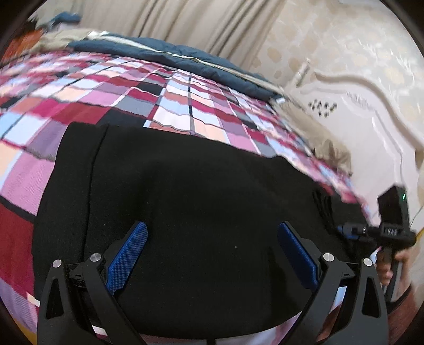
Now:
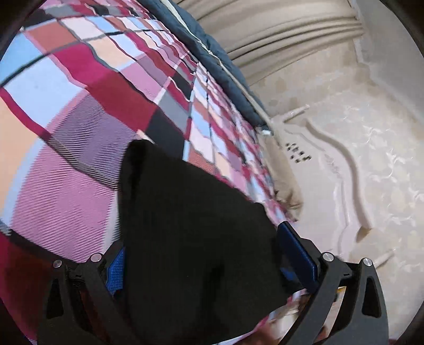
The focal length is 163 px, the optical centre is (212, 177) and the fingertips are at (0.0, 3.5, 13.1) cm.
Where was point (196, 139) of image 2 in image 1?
[165, 118]
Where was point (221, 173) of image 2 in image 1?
[205, 137]
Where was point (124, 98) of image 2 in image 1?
[80, 112]
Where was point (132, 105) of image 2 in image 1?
[87, 114]
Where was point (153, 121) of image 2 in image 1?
[105, 117]
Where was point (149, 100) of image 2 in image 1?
[104, 107]
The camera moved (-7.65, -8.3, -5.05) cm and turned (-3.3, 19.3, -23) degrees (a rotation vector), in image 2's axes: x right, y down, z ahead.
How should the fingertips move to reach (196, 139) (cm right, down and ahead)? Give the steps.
Same point in image 1: (165, 118)
Lens distortion: too large to triangulate
Depth ≈ 24.9 cm
Right of the camera = (x − centre x) × depth ÷ focal length = (196 − 212) × 24.9 ÷ 163 = -2.4 cm
Down from the camera = (y − centre y) × depth ÷ focal length = (139 − 177) × 24.9 ÷ 163 = -5.8 cm
From the fingertips = (right, down, depth) − fingertips = (-2.4, -5.8, 24.9) − (0.0, 3.5, 13.1) = (-2.4, -9.3, 11.8) cm
Between the fingers? no
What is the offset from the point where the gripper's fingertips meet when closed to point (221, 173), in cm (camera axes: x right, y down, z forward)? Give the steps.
Same point in image 1: (205, 137)
Lens distortion: small
With the camera's turn undone = (205, 137) rotated by (3.3, -19.3, 23) degrees = (168, 114)
Parallax in y = 114 − 173 = -59 px
Pixels from centre = 114 − 177 = -63 px
Depth = (focal length × move down − pixels from centre × move ahead) ÷ parallax = (163 × (-8.3) − (-63) × (-5.05)) ÷ (-59) = (-1352.9 − 318.15) ÷ (-59) = -1671.05 ÷ (-59) = 28.3 cm
Right of the camera = (x − centre x) × depth ÷ focal length = (221 − 212) × 28.3 ÷ 163 = 1.6 cm
Down from the camera = (y − centre y) × depth ÷ focal length = (173 − 177) × 28.3 ÷ 163 = -0.7 cm
From the fingertips = (right, down, depth) − fingertips = (1.6, -0.7, 28.3) − (0.0, 3.5, 13.1) = (1.6, -4.2, 15.2) cm
Between the fingers? no
